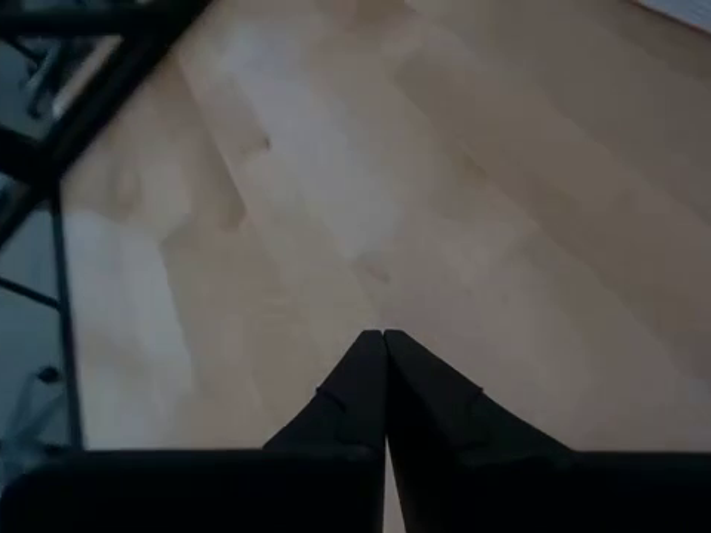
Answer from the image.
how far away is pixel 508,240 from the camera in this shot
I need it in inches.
~9.0 in

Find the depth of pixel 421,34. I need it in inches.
~12.1 in

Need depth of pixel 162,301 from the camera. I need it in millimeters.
~357 mm

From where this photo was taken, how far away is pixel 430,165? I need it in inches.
~10.5 in

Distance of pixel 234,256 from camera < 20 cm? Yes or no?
no

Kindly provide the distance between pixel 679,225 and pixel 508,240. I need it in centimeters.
~6.6 cm

